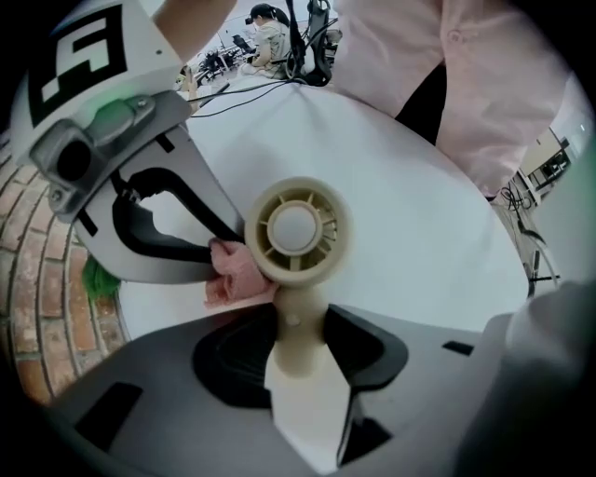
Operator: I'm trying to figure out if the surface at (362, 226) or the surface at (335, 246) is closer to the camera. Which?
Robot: the surface at (335, 246)
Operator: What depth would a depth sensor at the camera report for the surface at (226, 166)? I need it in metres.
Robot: 0.165 m
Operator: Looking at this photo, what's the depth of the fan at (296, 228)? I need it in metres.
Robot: 0.086 m
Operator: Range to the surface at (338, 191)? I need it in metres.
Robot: 0.133 m
